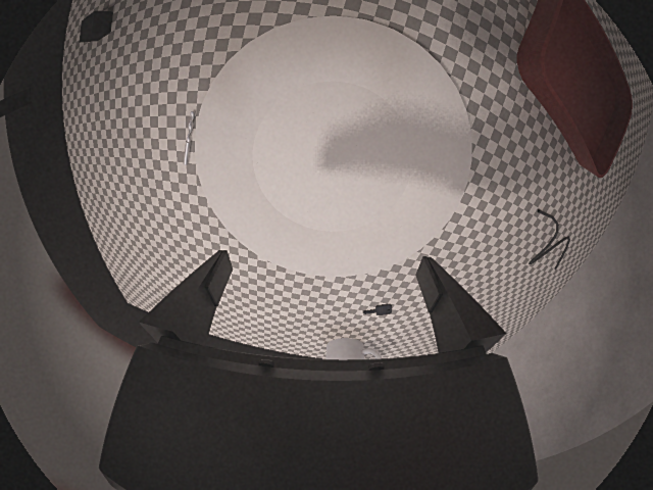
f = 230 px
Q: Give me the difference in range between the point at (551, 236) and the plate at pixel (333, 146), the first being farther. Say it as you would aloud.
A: Four centimetres
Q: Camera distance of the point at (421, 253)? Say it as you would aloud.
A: Twenty-five centimetres
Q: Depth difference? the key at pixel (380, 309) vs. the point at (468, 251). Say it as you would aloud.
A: Seven centimetres
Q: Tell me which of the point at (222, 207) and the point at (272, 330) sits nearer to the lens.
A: The point at (222, 207)
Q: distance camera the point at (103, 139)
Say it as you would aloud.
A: Sixteen centimetres
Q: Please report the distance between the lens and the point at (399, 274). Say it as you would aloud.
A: Twenty-seven centimetres
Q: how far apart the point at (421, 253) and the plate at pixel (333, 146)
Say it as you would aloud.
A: Sixteen centimetres
